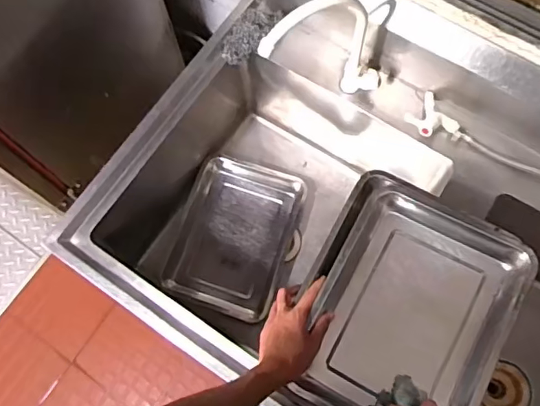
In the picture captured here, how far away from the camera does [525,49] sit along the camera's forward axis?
0.85 meters

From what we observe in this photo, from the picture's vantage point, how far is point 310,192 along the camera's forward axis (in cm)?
123.1

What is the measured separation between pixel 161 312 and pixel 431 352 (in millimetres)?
473

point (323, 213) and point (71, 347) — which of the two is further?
point (71, 347)

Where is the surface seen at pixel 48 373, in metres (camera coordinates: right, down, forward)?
(-0.689, 0.531, 1.595)

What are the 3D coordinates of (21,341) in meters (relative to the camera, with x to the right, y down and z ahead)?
(-0.794, 0.442, 1.637)

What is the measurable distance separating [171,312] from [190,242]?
279 millimetres

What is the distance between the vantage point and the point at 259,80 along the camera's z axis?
3.774 feet

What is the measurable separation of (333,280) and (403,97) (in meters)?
0.44

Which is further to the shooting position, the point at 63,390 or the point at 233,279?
the point at 63,390

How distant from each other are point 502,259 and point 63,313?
135.9cm

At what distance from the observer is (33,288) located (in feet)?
5.48

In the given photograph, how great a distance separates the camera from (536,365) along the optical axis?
3.615ft

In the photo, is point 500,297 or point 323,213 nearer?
point 500,297

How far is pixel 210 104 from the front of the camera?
3.717ft

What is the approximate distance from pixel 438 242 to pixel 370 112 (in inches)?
13.56

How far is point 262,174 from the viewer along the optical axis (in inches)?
49.32

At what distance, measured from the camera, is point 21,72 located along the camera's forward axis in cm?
100.3

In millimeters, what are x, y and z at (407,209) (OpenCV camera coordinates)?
(225, 10, 836)

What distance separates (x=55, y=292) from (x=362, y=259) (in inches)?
47.13

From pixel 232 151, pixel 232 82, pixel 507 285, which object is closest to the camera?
pixel 507 285

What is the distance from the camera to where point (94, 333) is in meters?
1.62

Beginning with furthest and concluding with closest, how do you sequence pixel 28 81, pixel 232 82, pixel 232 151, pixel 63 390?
pixel 63 390
pixel 232 151
pixel 232 82
pixel 28 81
